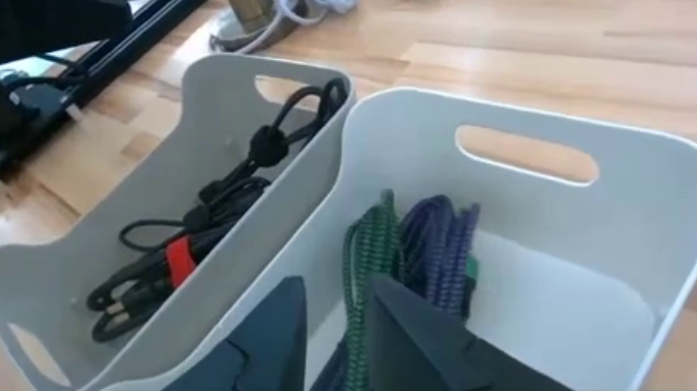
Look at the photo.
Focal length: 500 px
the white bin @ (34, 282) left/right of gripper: left
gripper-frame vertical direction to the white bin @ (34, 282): down
